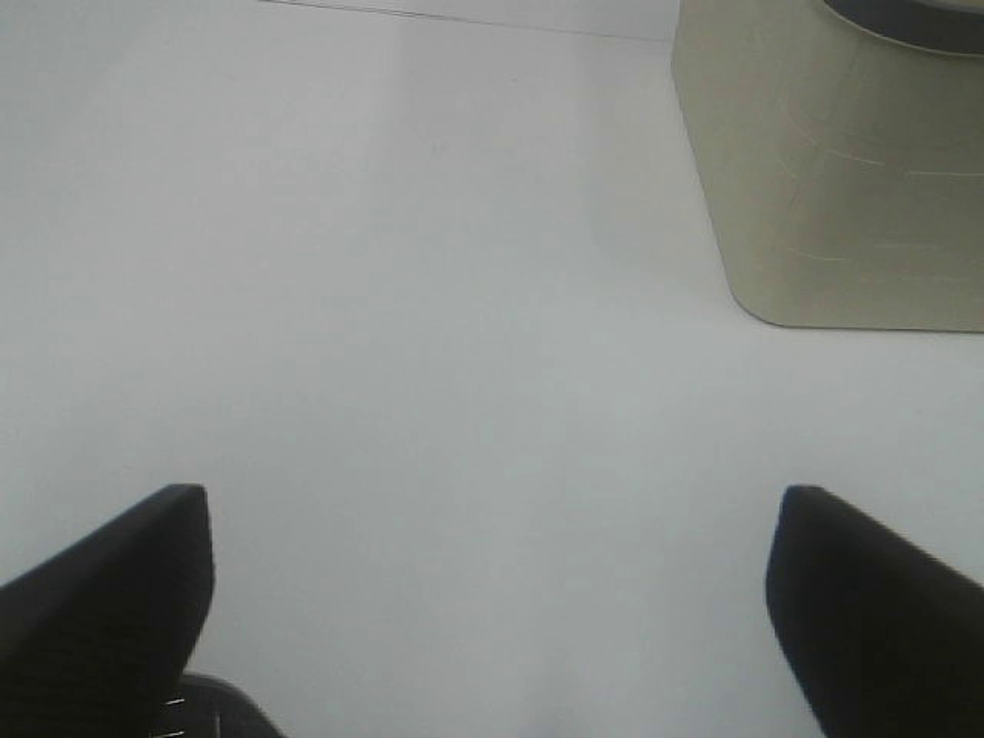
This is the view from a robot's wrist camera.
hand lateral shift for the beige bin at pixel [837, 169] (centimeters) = right by 17
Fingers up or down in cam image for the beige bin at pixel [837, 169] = up
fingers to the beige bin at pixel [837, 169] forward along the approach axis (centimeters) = 28
